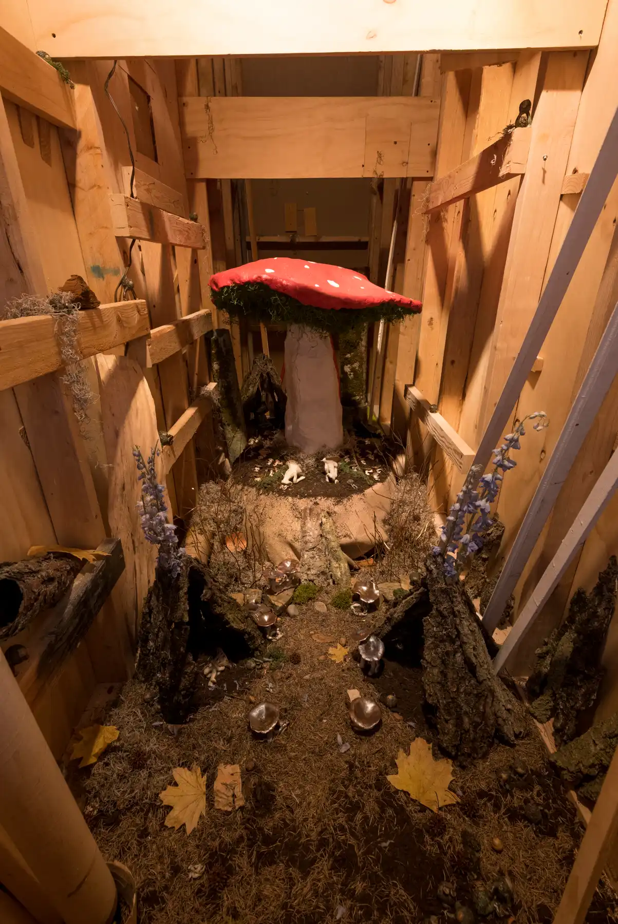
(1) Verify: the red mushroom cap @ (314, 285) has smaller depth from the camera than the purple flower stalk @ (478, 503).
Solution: No.
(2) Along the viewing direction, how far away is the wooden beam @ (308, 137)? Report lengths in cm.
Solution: Around 210.2cm.
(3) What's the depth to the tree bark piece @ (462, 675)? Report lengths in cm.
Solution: Around 136.3cm.
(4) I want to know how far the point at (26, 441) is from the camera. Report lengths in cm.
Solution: Around 118.3cm.
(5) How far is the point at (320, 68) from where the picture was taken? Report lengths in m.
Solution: Around 2.929m.
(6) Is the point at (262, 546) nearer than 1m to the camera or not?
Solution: No.
